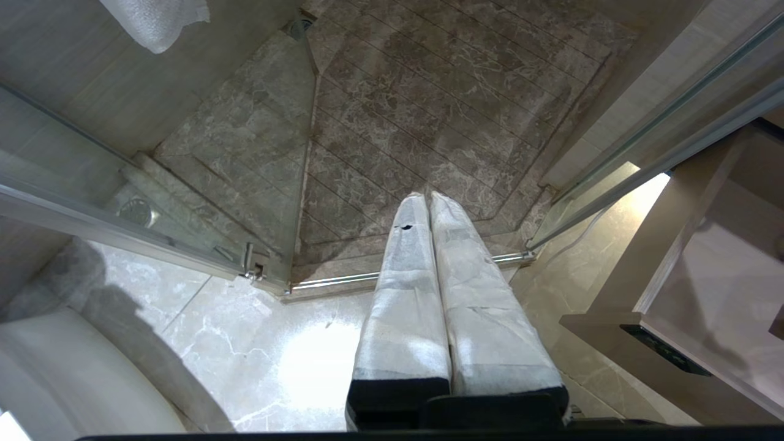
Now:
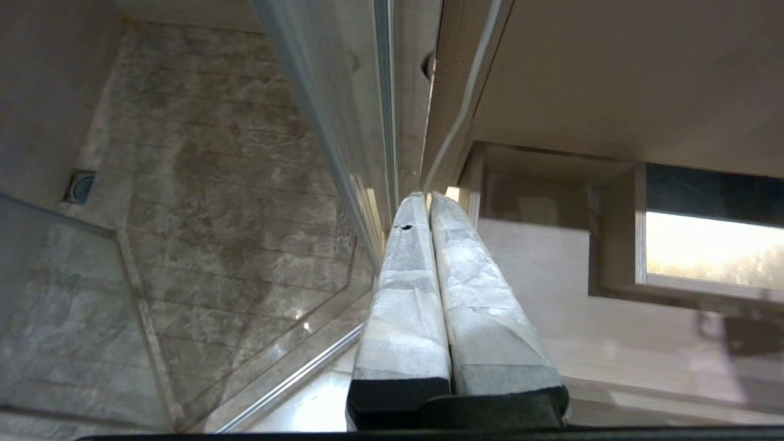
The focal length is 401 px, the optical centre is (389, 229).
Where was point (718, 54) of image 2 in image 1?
out of view
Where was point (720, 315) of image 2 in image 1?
out of view
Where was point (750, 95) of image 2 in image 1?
out of view
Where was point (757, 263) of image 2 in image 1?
out of view
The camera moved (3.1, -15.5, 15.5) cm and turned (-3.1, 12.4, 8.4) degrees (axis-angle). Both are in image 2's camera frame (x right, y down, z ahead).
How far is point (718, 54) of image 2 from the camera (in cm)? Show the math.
Same point in image 1: out of view, so can't triangulate
Depth by eye ≈ 35.7 cm
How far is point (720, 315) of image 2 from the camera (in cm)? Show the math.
Same point in image 1: out of view, so can't triangulate
Depth by eye ≈ 69.4 cm
